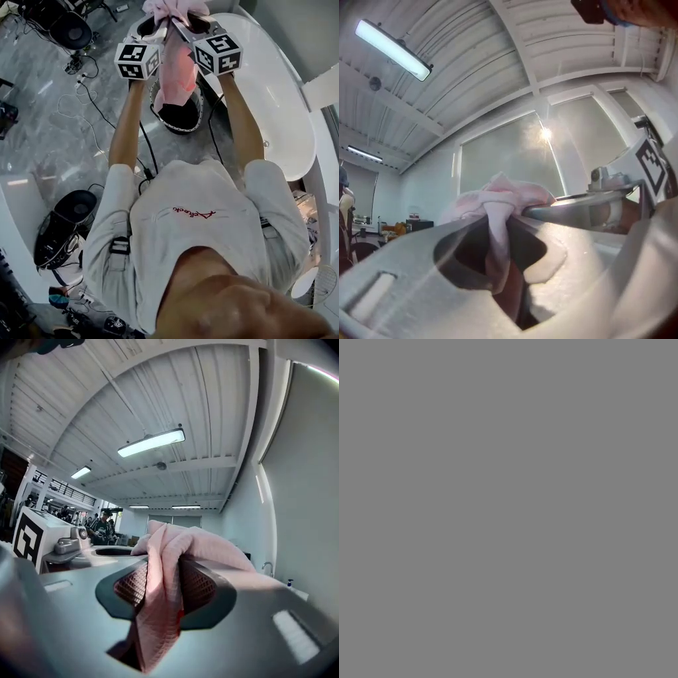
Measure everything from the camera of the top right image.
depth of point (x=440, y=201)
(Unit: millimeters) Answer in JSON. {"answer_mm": 1460}
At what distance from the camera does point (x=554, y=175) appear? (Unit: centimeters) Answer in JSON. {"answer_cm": 108.3}
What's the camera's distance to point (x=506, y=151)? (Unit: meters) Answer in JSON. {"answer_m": 1.413}
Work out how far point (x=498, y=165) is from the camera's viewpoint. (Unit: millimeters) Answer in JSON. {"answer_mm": 1392}
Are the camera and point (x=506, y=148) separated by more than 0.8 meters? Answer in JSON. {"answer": true}
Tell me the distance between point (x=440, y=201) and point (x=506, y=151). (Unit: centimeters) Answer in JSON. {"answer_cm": 140.0}
